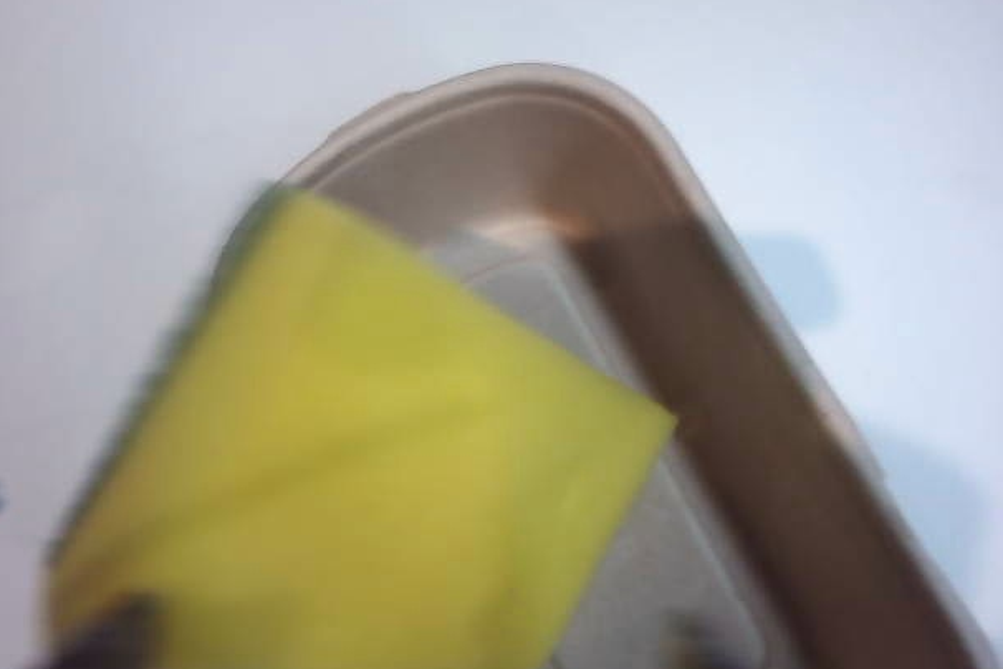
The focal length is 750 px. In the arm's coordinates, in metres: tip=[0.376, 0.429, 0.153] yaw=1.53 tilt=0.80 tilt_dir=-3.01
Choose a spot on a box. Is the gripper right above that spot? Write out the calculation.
Box: at (739, 406)
Spot straight below the gripper: (525, 556)
Gap right in the image: about 0.053 m
Gap up in the image: about 0.036 m
Image right, in the arm's axes = (cos(yaw), sin(yaw)) = (cos(1.53), sin(1.53)) = (0.041, 0.999)
Image up, in the arm's axes = (-sin(yaw), cos(yaw)) = (-0.999, 0.041)
Move = gap right * image right + gap up * image up = 0.053 * (0.041, 0.999) + 0.036 * (-0.999, 0.041) = (-0.034, 0.054) m
Goal = tip + move = (0.376, 0.429) + (-0.034, 0.054) = (0.342, 0.483) m
Length of the move = sqrt((-0.034)^2 + 0.054^2) = 0.064 m
Lined up (within 0.02 m)? 0.064 >= 0.02, so no
